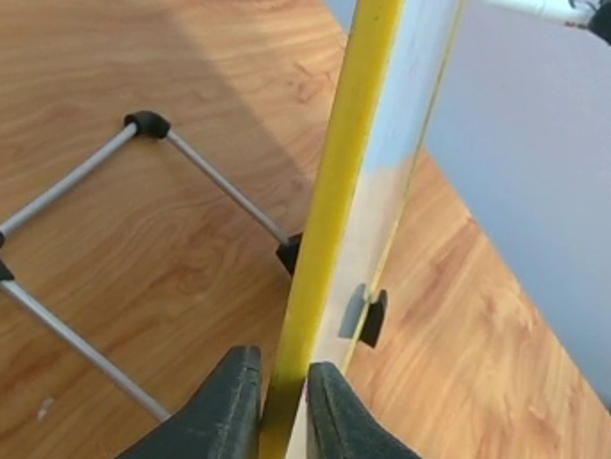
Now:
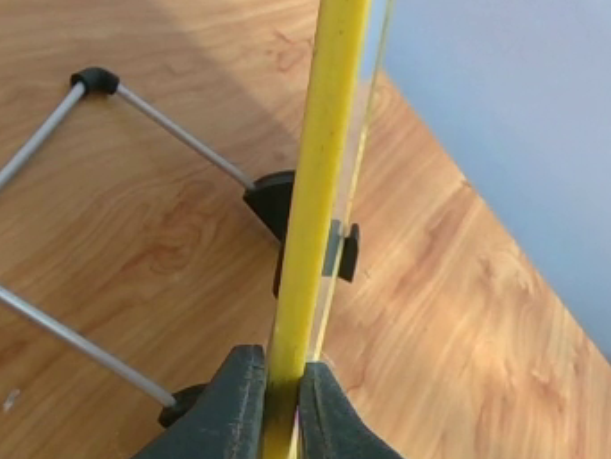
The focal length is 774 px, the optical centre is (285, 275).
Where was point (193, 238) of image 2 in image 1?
[216, 260]
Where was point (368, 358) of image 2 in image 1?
[376, 386]
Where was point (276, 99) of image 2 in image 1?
[296, 129]
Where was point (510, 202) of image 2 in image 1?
[511, 241]
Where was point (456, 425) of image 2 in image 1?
[456, 457]
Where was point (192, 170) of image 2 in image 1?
[216, 194]
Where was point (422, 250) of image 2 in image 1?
[428, 284]
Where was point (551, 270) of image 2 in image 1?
[548, 309]
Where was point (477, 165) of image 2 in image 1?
[484, 204]
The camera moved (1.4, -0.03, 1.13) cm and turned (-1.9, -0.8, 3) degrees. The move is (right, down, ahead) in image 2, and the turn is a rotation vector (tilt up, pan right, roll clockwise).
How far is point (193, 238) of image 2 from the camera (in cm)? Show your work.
In image 1: (216, 260)
Lens distortion: small
With the camera's turn undone = (216, 260) rotated by (1.9, 0.8, -3) degrees = (225, 238)
Parallax in x = 225 - 193 = 32 px
Pixels from centre = 225 - 285 = -60 px
Depth = (focal length * move right - pixels from centre * move ahead) / parallax = (774 * 1.4 - (-60) * 1.13) / 32 = (1083.6 - (-67.8)) / 32 = 1151.4 / 32 = 36.0 cm
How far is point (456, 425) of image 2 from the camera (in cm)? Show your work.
In image 1: (456, 457)
Lens distortion: small
With the camera's turn undone = (456, 457) rotated by (1.9, 0.8, -3) degrees = (475, 421)
Parallax in x = 475 - 456 = 19 px
Pixels from centre = 475 - 285 = 190 px
Depth = (focal length * move right - pixels from centre * move ahead) / parallax = (774 * 1.4 - 190 * 1.13) / 19 = (1083.6 - 214.7) / 19 = 868.9 / 19 = 45.7 cm
